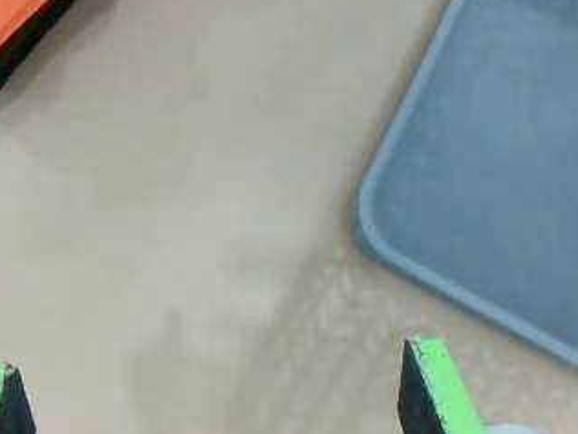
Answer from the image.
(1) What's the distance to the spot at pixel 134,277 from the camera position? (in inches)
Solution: Its depth is about 14.7 in.
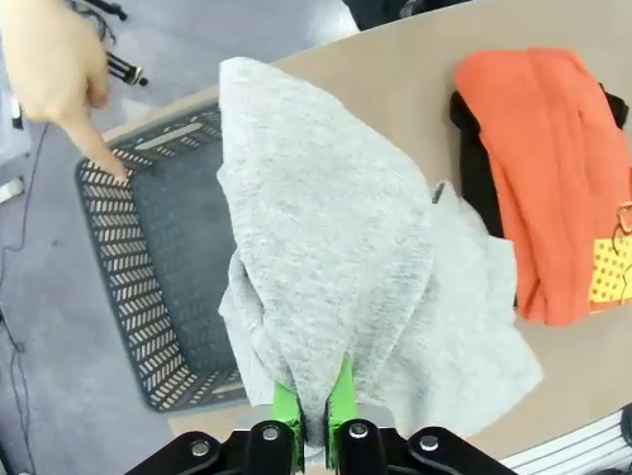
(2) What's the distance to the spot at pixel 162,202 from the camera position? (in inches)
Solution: Its depth is about 22.6 in.
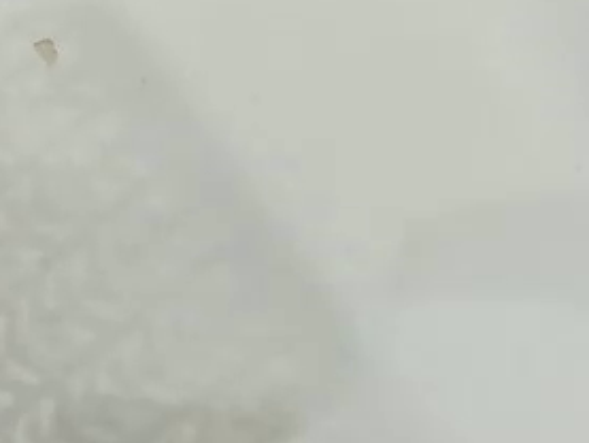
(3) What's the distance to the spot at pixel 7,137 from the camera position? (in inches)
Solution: Its depth is about 11.0 in.
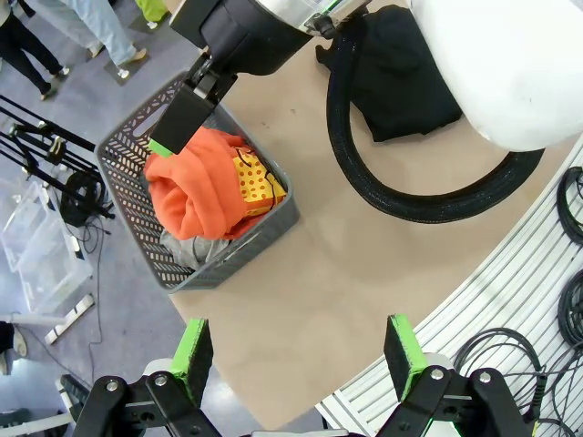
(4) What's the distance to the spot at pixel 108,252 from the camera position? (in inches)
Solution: Its depth is about 63.2 in.
